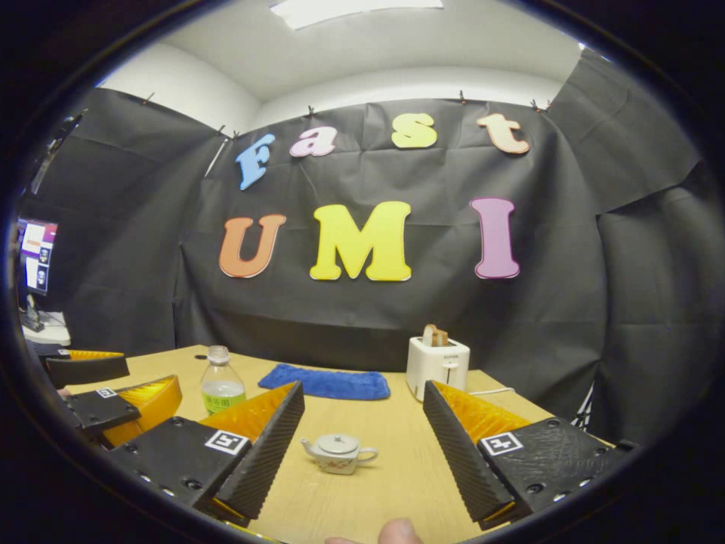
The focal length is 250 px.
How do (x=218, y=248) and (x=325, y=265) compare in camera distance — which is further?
(x=218, y=248)

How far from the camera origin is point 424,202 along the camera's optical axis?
2.684 ft

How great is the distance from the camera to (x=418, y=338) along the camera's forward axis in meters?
0.685

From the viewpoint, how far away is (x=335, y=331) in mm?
786

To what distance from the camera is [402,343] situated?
745 millimetres

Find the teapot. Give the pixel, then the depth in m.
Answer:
[339,453], 0.226 m

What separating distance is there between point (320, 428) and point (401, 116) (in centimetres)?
137.1

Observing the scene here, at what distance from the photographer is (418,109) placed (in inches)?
36.85

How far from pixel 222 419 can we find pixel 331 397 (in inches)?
20.81

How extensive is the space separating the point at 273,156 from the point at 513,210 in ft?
3.683

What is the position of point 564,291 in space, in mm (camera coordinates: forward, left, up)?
(605, -689, -68)

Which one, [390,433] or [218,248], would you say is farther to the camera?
[218,248]

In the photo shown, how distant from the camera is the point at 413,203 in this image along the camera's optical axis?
32.60 inches

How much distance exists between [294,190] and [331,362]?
0.797 meters

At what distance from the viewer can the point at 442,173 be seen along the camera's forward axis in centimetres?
83.1

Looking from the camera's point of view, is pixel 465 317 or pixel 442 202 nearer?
pixel 465 317

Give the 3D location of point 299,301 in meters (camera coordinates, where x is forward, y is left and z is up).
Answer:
(0.831, 0.225, -0.116)

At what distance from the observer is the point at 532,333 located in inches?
25.04
